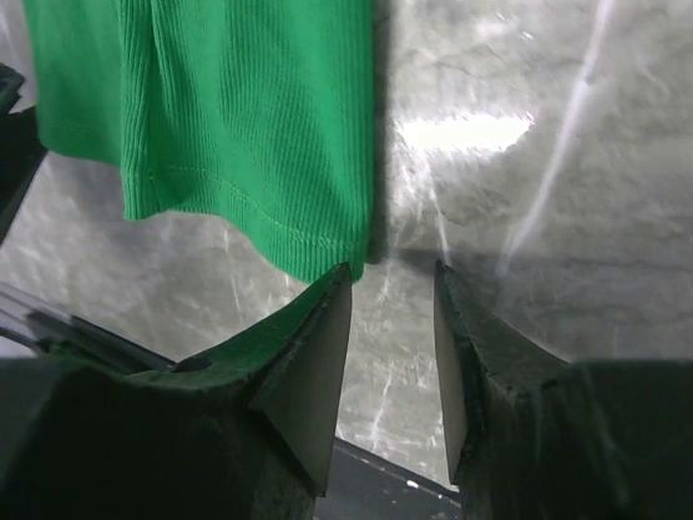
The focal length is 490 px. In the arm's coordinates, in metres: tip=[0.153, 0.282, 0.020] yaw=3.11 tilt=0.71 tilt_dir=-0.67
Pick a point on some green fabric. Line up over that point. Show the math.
Green fabric: at (203, 46)
Going straight down, the gripper lands at: (410, 263)
Offset right in the image ~ -0.070 m
Offset up in the image ~ 0.063 m
Image right, in the arm's axes = (cos(yaw), sin(yaw)) = (cos(3.11), sin(3.11)) = (-1.000, 0.032)
Image up, in the arm's axes = (-sin(yaw), cos(yaw)) = (-0.032, -1.000)
Move = offset right * image right + offset up * image up = -0.070 * (-1.000, 0.032) + 0.063 * (-0.032, -1.000) = (0.068, -0.065) m
Target = tip + move = (0.153, 0.282) + (0.068, -0.065) = (0.221, 0.217) m
Length of the move = sqrt(0.068**2 + (-0.065)**2) = 0.094 m
Lined up to begin with (within 0.02 m)? 0.094 >= 0.02, so no
